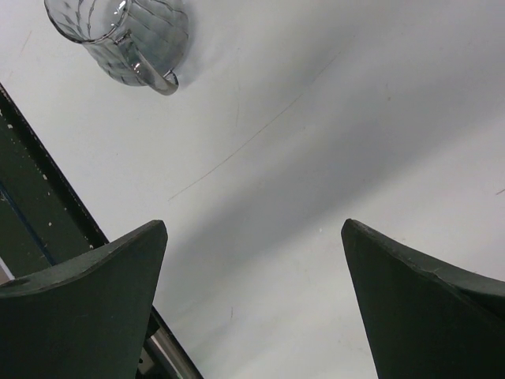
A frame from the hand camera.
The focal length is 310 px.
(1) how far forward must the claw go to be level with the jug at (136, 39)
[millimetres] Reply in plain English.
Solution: Around 190 mm to go.
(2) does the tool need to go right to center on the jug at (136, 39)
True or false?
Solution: false
